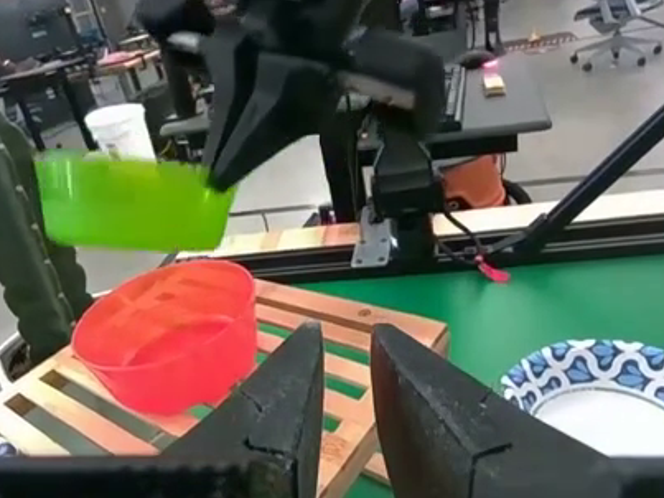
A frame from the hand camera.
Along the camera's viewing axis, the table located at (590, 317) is 59 centimetres out.
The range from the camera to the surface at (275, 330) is 38 centimetres.
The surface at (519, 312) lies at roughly 62 centimetres from the camera.
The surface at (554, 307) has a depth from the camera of 62 centimetres.
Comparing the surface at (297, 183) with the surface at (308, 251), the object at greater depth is the surface at (297, 183).
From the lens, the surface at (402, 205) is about 67 centimetres away.
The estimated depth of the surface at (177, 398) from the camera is 31 centimetres.
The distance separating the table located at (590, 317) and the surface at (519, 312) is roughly 7 centimetres.
